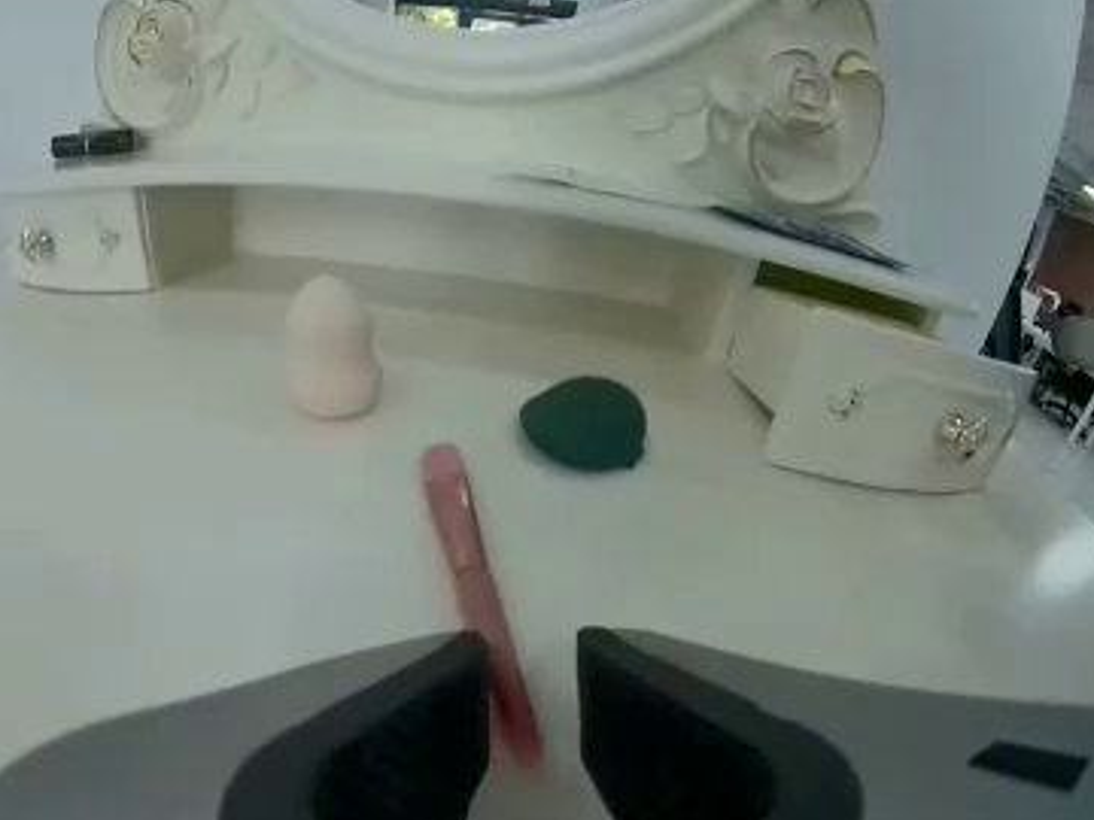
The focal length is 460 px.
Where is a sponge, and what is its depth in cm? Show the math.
Pixel: (335, 353)
Edges: (326, 274), (337, 419)
Size in the image = sqrt((337 - 326)**2 + (419 - 274)**2) = 145 px
Real size ~ 5.9 cm
Distance = focal length * real size / size in the image = 460 * 5.9 / 145 = 18.7 cm
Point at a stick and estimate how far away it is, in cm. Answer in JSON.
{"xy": [472, 584], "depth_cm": 12.4}
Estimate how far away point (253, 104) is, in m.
0.30
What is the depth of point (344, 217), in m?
0.34
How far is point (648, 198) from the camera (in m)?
0.24
